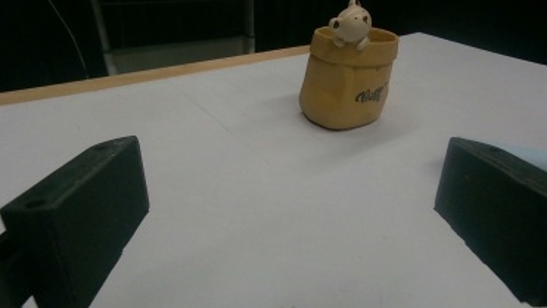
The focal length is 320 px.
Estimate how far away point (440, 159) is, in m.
0.26
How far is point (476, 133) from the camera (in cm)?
30.6
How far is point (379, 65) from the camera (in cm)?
26.9
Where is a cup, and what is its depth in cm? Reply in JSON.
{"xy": [348, 78], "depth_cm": 26.7}
